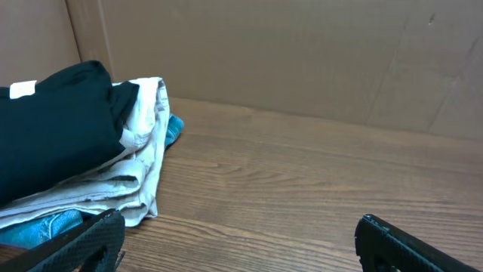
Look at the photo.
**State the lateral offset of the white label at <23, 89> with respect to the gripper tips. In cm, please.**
Probably 29.0 centimetres left.

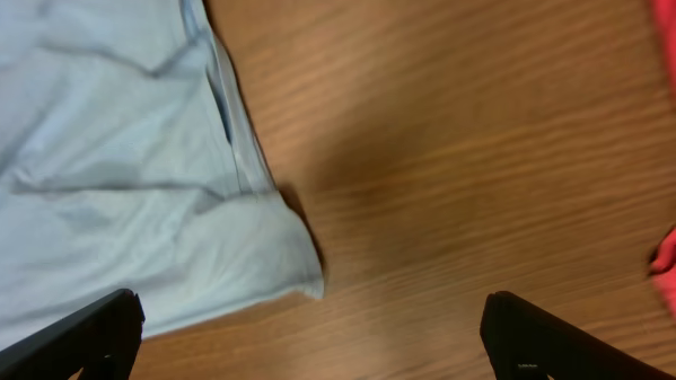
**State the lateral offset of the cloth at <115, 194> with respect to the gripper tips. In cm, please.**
Probably 15.9 centimetres left.

